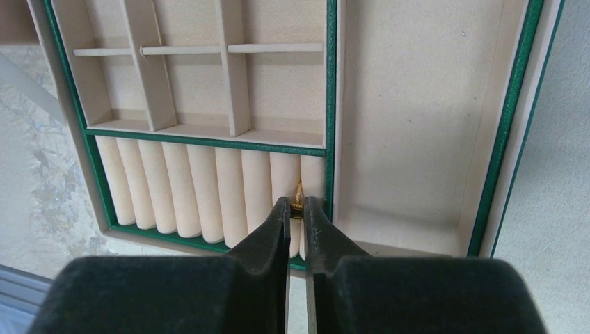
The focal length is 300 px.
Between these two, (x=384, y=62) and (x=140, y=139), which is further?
(x=140, y=139)

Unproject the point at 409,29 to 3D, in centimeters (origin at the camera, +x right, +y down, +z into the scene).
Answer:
(4.3, -5.6, 11.8)

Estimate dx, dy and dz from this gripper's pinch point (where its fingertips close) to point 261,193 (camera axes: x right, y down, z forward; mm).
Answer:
(-19, -4, 6)

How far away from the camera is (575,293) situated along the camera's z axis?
180 millimetres

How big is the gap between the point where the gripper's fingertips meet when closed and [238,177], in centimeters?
3.4

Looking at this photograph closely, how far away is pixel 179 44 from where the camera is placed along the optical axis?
0.153m

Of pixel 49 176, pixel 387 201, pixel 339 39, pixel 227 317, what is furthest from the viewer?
pixel 49 176

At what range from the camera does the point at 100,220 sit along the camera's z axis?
19.7 cm

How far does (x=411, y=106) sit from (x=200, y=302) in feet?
0.399

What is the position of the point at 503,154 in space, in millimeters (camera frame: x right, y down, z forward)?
(76, -7, 112)

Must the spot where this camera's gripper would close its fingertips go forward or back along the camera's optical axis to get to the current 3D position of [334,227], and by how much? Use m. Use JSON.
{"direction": "back", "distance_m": 0.048}

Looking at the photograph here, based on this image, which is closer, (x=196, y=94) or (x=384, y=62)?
(x=384, y=62)

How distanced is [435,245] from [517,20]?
0.101 metres

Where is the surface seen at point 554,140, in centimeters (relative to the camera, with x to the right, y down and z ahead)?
(13.1, -1.6, 15.4)

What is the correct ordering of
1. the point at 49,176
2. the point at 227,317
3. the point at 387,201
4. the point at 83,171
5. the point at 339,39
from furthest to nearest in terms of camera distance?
the point at 49,176
the point at 83,171
the point at 387,201
the point at 339,39
the point at 227,317

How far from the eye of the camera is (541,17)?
0.094 meters

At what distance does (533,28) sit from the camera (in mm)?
95

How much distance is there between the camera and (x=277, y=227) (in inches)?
3.97

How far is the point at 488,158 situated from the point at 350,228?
0.237 ft

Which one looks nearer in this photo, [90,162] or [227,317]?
[227,317]

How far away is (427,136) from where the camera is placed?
0.132 metres

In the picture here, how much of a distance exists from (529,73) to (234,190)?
13.4 cm

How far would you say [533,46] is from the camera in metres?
0.097

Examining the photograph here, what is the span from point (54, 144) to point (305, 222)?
0.925 ft

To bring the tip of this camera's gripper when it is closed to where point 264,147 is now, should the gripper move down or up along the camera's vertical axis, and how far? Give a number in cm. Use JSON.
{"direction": "up", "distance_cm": 2.6}

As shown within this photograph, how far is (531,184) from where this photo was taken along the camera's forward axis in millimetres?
165

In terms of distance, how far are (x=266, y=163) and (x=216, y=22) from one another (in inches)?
2.75
